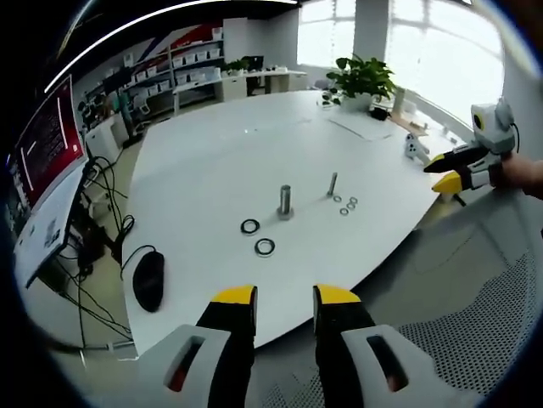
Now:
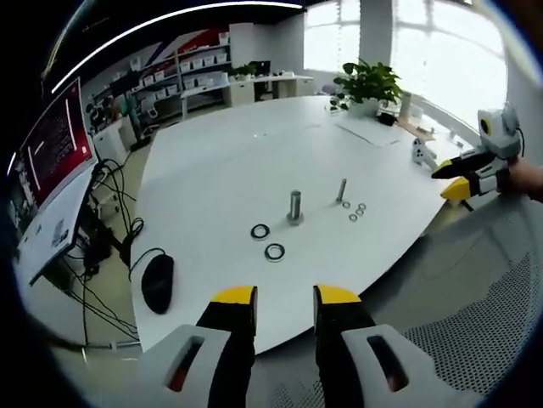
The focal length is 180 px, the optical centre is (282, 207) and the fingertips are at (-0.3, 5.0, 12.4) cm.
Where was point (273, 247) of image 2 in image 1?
[263, 242]
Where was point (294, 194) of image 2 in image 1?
[284, 188]
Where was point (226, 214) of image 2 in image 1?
[217, 210]
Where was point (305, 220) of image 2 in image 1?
[296, 215]
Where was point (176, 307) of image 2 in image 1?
[168, 304]
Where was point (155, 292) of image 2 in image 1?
[147, 290]
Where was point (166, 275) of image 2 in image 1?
[157, 273]
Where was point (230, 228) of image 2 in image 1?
[220, 224]
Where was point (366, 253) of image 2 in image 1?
[357, 248]
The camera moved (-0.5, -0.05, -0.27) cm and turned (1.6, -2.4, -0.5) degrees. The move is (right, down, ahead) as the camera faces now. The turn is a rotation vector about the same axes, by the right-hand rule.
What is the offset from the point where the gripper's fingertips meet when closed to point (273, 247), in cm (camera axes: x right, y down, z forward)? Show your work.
Match in image 1: (263, 242)
Lens distortion: small
With the camera's turn undone = (263, 242) rotated by (-1.6, 2.4, 0.5) degrees = (270, 247)
Shift in x = 270 - 273 = -3 px, too small to triangulate
Depth ~ 31.0 cm
Right of the camera ~ -1.5 cm
Down from the camera ~ 7.1 cm
Offset = (right, down, depth) - fingertips = (-1.5, 7.1, 31.0) - (-0.3, 5.0, 12.4) = (-1.2, 2.1, 18.6) cm
Is that point where the fingertips would close? no
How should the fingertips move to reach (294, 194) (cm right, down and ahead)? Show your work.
Match in image 1: (284, 188)
Lens distortion: small
With the camera's turn undone = (284, 188) rotated by (-1.6, 2.4, 0.5) degrees = (292, 193)
Shift in x = 292 - 294 = -2 px, too small to triangulate
Depth ~ 30.9 cm
Right of the camera = (x - centre x) * depth / focal length = (294 - 282) * 30.9 / 180 = 2.1 cm
Down from the camera = (y - centre y) * depth / focal length = (194 - 207) * 30.9 / 180 = -2.2 cm
Offset = (right, down, depth) - fingertips = (2.1, -2.2, 30.9) - (-0.3, 5.0, 12.4) = (2.4, -7.2, 18.5) cm
Is that point where the fingertips would close? no
